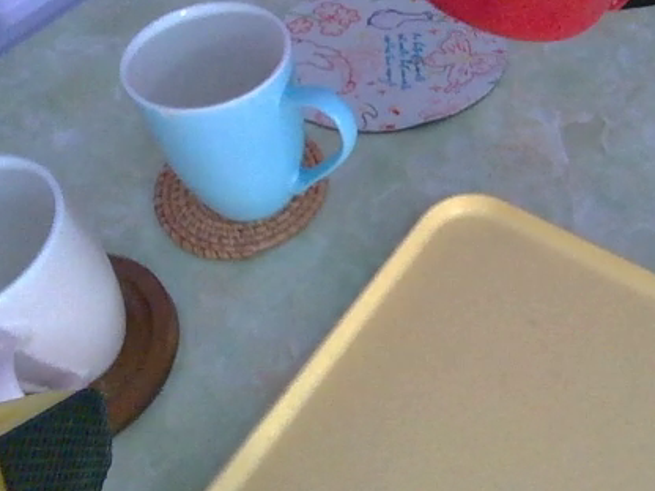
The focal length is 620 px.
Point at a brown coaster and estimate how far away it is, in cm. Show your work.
Location: (136, 376)
Edges: (124, 428), (149, 270)
Size in pixels = √((149 - 124)² + (428 - 270)²) = 160 px
Actual size ≈ 8.4 cm
Depth = focal length · actual size / size in pixels = 620 · 8.4 / 160 = 32.5 cm
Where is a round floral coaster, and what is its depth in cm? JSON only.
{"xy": [405, 65], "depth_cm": 45.1}
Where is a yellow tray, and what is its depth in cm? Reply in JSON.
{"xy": [503, 408], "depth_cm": 29.5}
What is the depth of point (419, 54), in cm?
45.8
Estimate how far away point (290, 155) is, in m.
0.33
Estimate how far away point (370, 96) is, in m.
0.43
